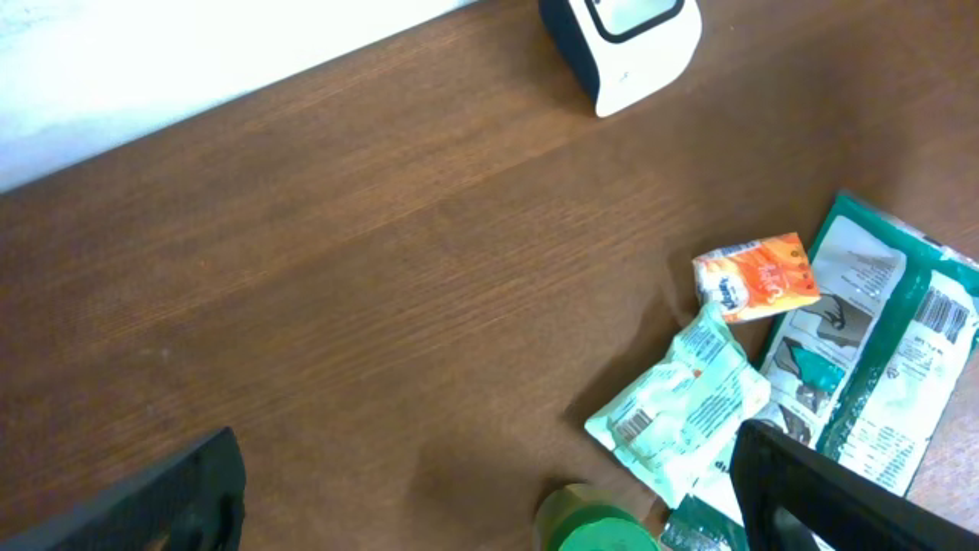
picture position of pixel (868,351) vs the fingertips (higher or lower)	higher
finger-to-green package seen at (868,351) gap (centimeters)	38.8
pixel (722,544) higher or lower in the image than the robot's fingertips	lower
